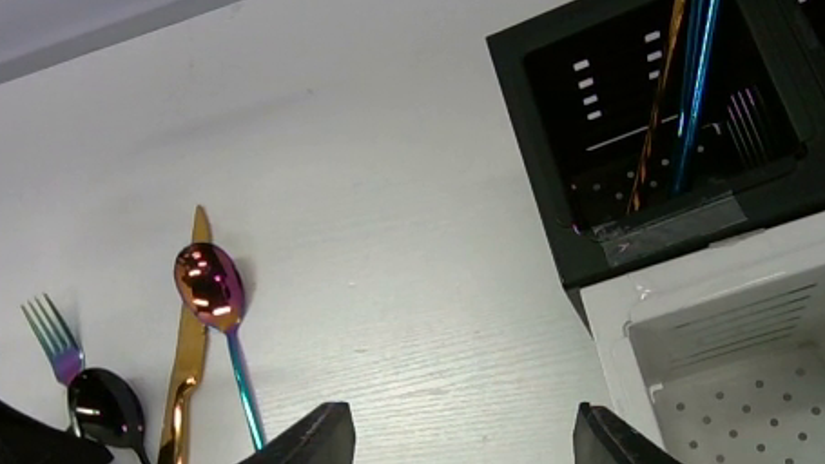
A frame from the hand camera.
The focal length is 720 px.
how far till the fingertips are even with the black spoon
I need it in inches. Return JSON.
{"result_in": 5.9}
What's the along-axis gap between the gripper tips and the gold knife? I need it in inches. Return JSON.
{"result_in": 7.6}
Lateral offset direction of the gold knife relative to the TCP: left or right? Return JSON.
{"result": "left"}
